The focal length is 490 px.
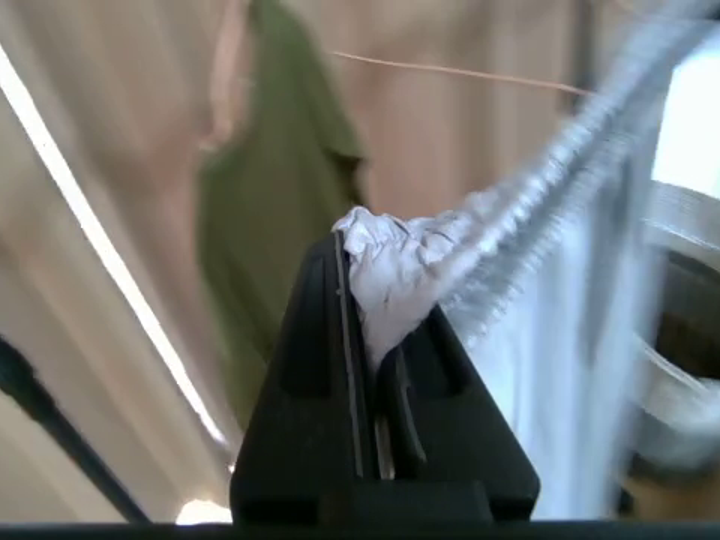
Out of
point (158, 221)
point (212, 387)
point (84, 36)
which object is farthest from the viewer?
point (212, 387)

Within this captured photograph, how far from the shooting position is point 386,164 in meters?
0.792

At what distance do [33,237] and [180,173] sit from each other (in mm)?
193

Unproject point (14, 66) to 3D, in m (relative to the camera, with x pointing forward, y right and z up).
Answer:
(0.462, -0.351, 0.207)

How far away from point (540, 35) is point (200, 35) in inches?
21.96

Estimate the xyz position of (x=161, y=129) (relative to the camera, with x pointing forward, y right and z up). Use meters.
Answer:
(0.581, -0.245, 0.174)

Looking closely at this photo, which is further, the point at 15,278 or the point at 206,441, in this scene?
the point at 206,441

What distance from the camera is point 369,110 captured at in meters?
0.727

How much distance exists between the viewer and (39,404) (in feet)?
1.323

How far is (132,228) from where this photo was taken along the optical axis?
61.1 centimetres

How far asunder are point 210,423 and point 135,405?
0.474ft

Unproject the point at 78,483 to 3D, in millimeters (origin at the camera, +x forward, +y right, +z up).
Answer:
(758, -463, -353)

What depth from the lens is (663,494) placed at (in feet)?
3.358

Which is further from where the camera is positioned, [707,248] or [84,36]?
[707,248]

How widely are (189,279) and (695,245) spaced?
37.42 inches

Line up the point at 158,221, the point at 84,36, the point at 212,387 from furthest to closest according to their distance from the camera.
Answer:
the point at 212,387 > the point at 158,221 > the point at 84,36

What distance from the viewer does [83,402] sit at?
0.702 meters

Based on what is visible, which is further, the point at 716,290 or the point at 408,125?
the point at 716,290

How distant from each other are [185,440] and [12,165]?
0.530 metres

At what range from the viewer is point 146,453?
2.682ft

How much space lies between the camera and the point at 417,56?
72.1 centimetres

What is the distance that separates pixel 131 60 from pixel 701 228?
102.3cm

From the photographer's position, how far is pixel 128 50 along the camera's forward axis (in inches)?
20.42
